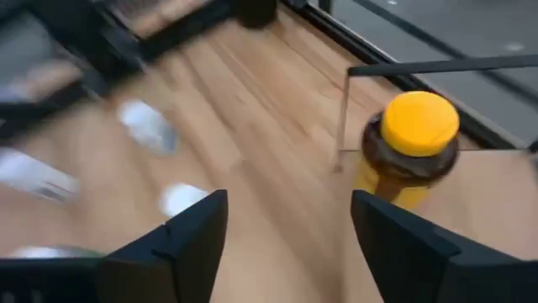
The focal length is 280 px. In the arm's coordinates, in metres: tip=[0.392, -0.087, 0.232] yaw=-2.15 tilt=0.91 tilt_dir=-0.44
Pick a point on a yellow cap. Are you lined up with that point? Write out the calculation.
Yellow cap: at (421, 119)
Where the gripper would land if it went straight down: (312, 277)
Offset right in the image ≈ 0.085 m
Offset up in the image ≈ 0.076 m
Image right, in the arm's axes = (cos(yaw), sin(yaw)) = (cos(-2.15), sin(-2.15)) = (-0.547, -0.837)
Image up, in the arm's axes = (-sin(yaw), cos(yaw)) = (0.837, -0.547)
Move = offset right × image right + offset up × image up = 0.085 × (-0.547, -0.837) + 0.076 × (0.837, -0.547) = (0.017, -0.113) m
Goal = tip + move = (0.392, -0.087) + (0.017, -0.113) = (0.409, -0.200) m
Distance to move = √(0.017² + (-0.113)²) = 0.114 m
Lined up (within 0.02 m)? 0.114 ≥ 0.02, so no
